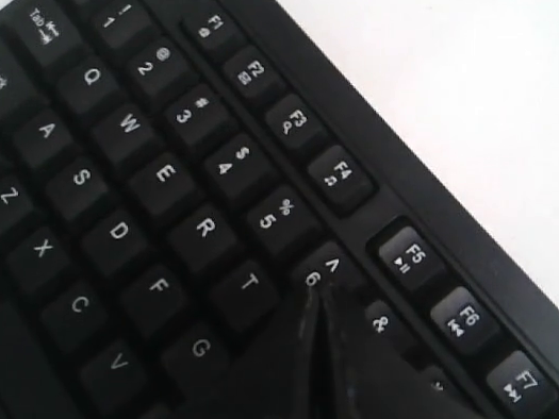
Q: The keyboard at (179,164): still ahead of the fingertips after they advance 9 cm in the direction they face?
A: No.
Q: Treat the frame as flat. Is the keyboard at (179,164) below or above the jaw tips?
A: Above.
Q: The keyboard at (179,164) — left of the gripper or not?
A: Yes.
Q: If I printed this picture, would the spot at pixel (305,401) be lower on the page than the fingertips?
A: Yes.
